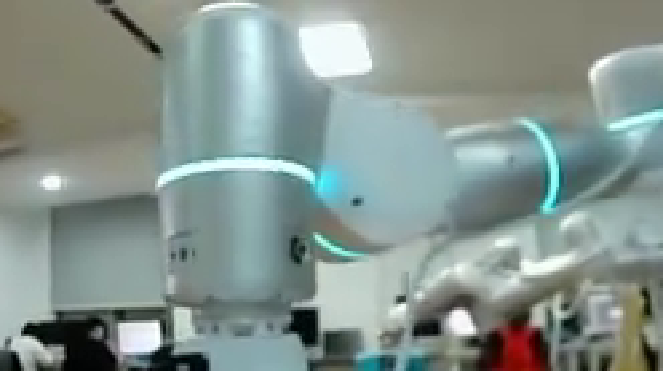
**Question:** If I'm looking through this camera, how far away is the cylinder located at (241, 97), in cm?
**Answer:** Maybe 31.7cm.

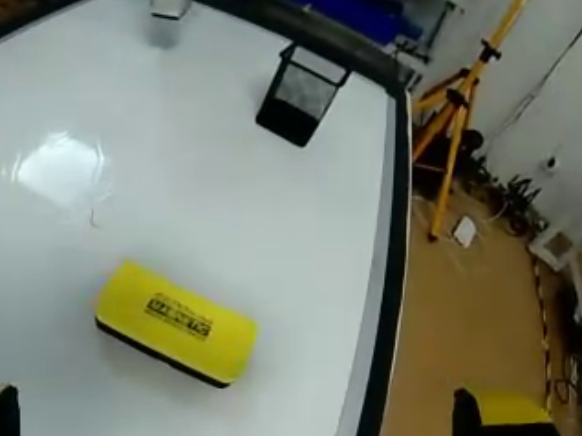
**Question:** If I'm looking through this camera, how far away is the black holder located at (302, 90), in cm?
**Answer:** Maybe 42.1cm.

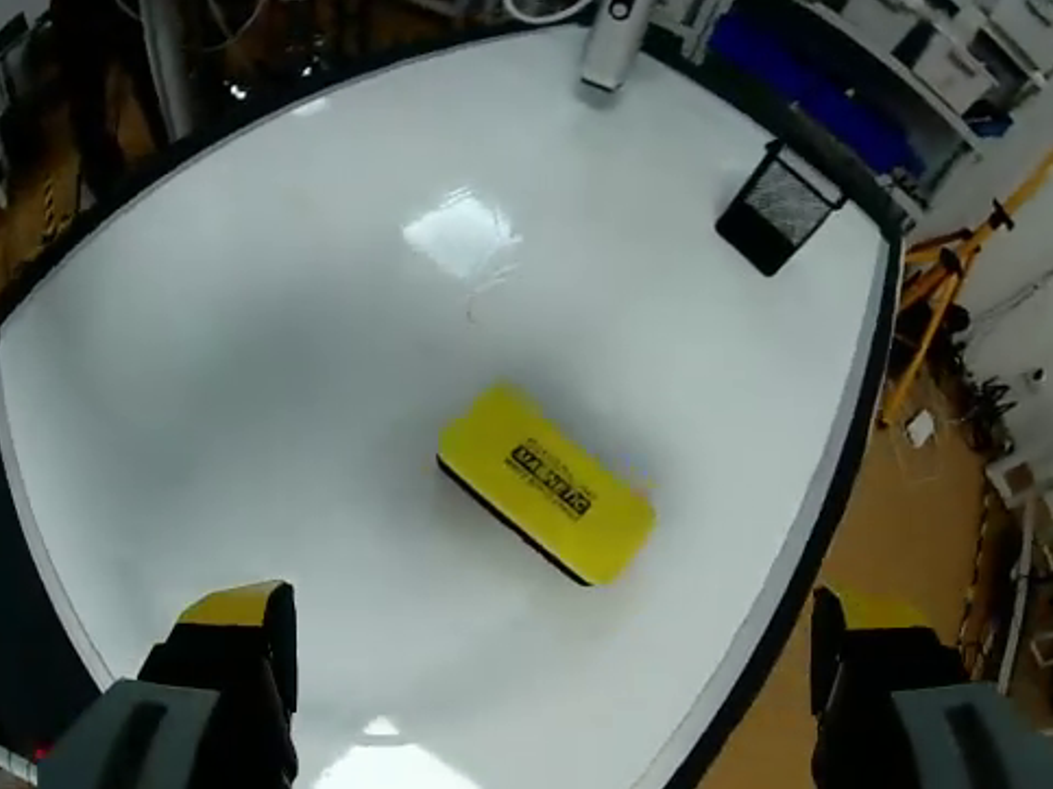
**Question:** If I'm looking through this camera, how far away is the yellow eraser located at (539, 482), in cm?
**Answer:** Maybe 21.7cm.

